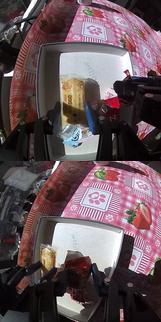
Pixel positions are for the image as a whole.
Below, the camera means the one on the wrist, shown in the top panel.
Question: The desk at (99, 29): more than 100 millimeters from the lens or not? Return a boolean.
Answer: True

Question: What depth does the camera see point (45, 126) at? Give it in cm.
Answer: That's 6.2 centimeters.

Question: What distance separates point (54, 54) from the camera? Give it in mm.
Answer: Depth: 173 millimeters.

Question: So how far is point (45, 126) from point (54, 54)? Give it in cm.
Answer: Roughly 16.1 centimeters.

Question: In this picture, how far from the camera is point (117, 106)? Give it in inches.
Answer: Around 5.4 inches.

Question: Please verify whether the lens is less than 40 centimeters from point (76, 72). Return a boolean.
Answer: True

